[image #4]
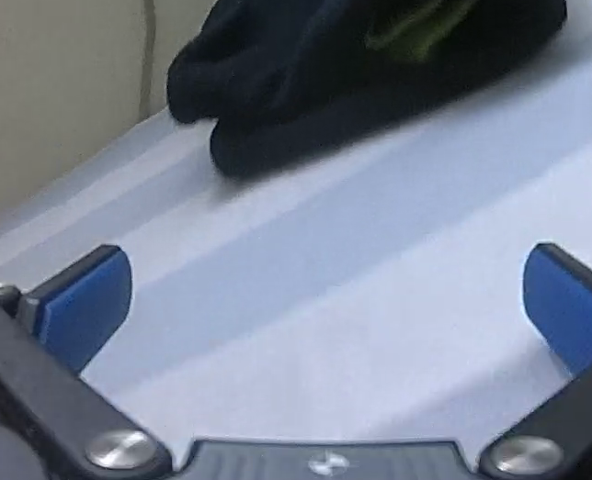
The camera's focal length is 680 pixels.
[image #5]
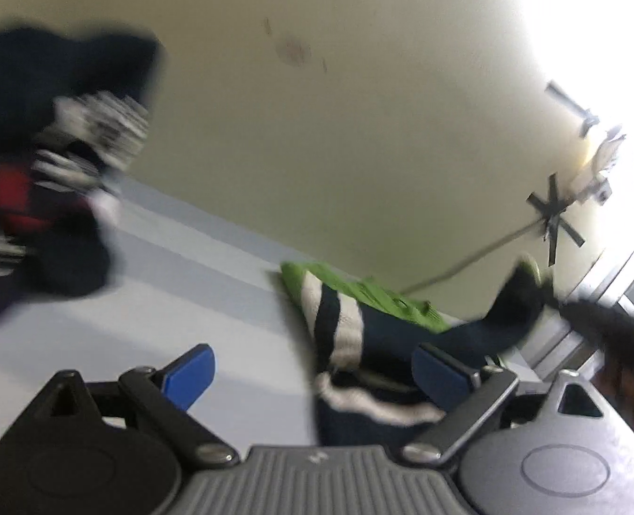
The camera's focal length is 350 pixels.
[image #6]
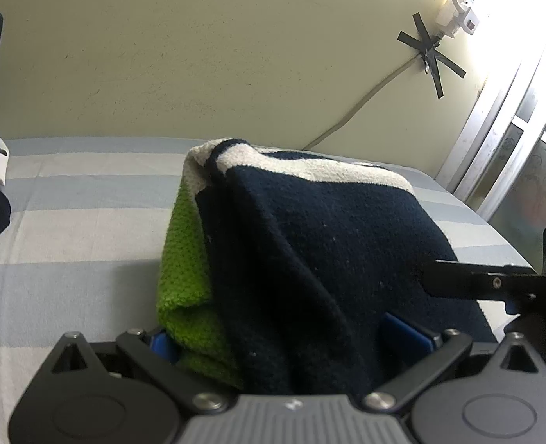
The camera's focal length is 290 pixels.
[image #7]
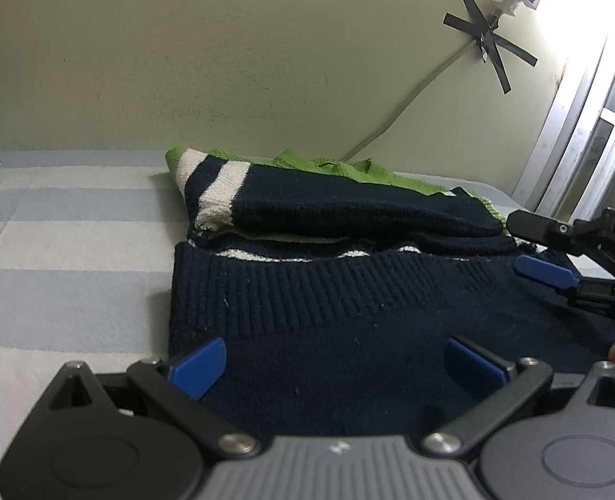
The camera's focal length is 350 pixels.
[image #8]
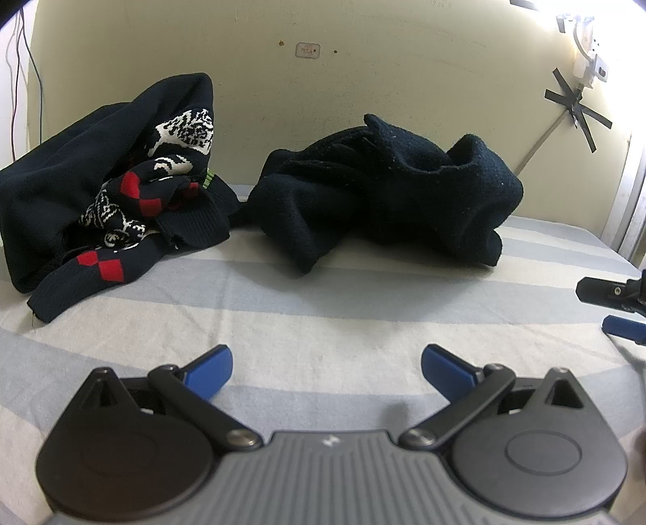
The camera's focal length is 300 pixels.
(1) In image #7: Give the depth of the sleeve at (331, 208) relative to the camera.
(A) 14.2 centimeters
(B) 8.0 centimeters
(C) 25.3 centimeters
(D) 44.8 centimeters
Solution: (C) 25.3 centimeters
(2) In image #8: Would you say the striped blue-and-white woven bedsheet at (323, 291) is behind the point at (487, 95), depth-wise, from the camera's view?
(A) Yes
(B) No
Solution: (B) No
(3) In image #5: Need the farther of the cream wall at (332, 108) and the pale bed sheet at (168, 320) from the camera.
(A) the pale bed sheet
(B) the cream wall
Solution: (B) the cream wall
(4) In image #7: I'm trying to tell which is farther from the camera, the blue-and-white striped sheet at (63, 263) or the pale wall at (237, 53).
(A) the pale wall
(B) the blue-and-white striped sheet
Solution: (A) the pale wall
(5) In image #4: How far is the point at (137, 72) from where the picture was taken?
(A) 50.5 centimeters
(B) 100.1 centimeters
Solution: (A) 50.5 centimeters
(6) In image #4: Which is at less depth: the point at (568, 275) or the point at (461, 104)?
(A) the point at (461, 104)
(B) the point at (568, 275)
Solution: (B) the point at (568, 275)
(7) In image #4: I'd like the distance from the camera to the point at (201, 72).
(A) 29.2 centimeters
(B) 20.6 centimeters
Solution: (A) 29.2 centimeters
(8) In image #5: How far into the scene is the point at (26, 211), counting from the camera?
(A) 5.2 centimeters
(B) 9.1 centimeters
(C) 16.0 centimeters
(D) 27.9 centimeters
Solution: (C) 16.0 centimeters
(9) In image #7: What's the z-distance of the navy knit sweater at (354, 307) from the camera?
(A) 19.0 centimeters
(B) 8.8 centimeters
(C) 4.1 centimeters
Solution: (A) 19.0 centimeters
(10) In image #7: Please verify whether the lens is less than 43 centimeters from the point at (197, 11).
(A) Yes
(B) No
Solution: (A) Yes
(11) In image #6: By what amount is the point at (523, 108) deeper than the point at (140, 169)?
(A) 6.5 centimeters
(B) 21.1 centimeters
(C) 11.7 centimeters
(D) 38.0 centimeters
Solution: (B) 21.1 centimeters
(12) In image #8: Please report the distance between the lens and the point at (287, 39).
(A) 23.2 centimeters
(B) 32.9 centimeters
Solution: (B) 32.9 centimeters
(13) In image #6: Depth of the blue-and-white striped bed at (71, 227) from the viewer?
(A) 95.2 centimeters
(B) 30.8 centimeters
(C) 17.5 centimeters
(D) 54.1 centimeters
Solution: (C) 17.5 centimeters
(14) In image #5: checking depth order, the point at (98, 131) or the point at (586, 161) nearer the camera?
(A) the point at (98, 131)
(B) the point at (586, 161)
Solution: (A) the point at (98, 131)
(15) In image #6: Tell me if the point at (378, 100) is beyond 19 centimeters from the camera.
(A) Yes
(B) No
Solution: (A) Yes
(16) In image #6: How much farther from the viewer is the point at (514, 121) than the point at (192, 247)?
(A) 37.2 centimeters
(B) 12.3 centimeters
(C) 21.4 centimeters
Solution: (A) 37.2 centimeters
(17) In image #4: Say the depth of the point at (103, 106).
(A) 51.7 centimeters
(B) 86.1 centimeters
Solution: (A) 51.7 centimeters
